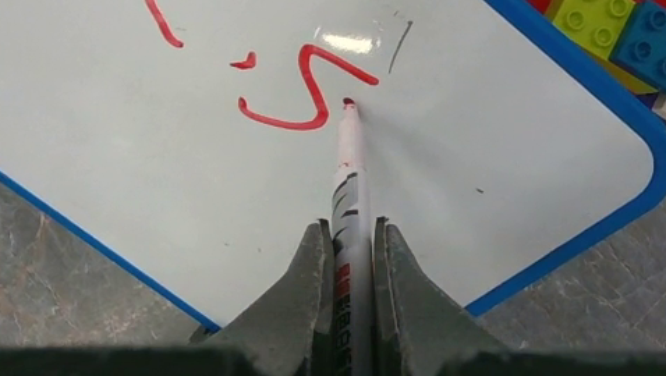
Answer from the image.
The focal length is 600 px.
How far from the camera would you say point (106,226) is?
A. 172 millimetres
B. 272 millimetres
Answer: B
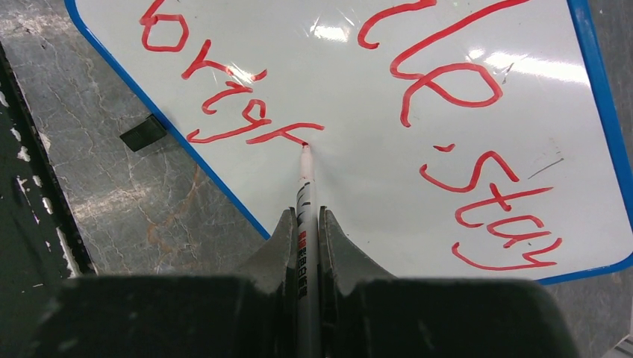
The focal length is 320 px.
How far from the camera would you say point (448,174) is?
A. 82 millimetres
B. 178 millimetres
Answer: B
